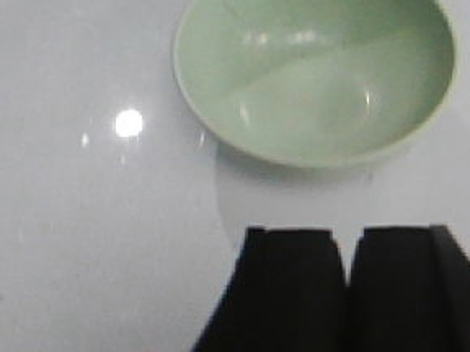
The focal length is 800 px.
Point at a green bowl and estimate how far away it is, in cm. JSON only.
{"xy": [314, 51], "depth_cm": 45.1}
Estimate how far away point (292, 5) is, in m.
0.441
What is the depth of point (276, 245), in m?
0.110
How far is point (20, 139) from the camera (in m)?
0.408
